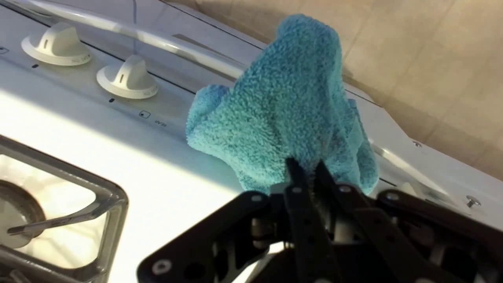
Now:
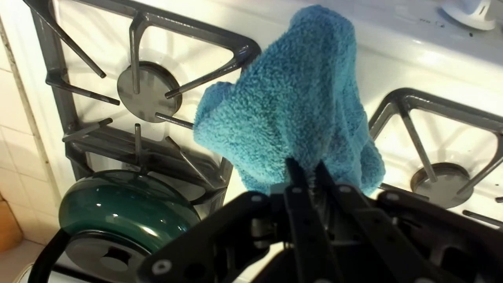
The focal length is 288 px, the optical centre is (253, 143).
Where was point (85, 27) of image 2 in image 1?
out of view
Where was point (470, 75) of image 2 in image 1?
hidden
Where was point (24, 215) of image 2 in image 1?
out of view
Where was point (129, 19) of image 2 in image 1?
out of view
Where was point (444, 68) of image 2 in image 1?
hidden
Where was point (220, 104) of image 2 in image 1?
moved
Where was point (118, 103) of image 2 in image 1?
out of view
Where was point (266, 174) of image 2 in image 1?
moved
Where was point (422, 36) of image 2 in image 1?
hidden
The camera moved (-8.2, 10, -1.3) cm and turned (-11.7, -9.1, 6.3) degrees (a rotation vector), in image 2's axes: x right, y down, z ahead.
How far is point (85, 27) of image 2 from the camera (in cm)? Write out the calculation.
In image 1: out of view, so can't triangulate
Depth by eye ~ 34.2 cm
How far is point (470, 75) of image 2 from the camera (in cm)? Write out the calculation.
In image 1: hidden, so can't triangulate
Depth by eye ~ 27.5 cm
